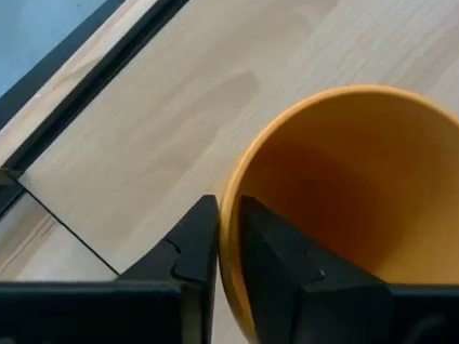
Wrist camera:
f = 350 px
The fingertips would draw level with the cup at <371, 193> after a forward move of 2.8 cm.
Centering the tool tip on the cup at <371, 193> calls for a sideways translation of 5.8 cm right.
